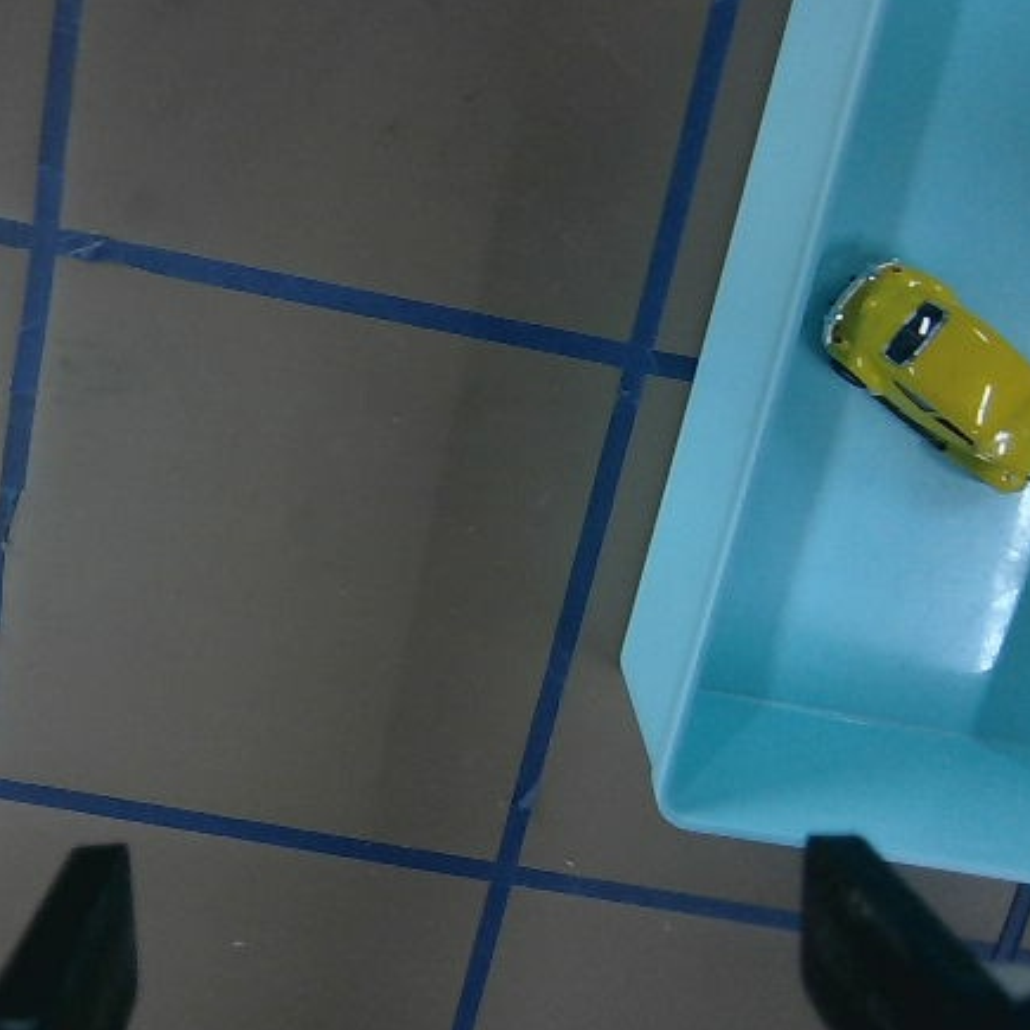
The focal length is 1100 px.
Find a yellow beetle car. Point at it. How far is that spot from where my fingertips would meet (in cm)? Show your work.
Where the fingertips would meet: pixel (459, 863), depth ≈ 16.0 cm
Yellow beetle car: pixel (903, 337), depth ≈ 40.6 cm
Ahead = object depth − fingertip depth = 40.6 − 16.0 = 24.6 cm
Right of the fingertips ≈ 18.2 cm
Down from the fingertips ≈ -10.5 cm
Straight-line distance = √(ahead² + right² + down²) = √(24.6² + 18.2² + (-10.5)²) = 32.4 cm
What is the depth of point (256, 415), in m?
0.446
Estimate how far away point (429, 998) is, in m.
0.518
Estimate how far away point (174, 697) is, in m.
0.477
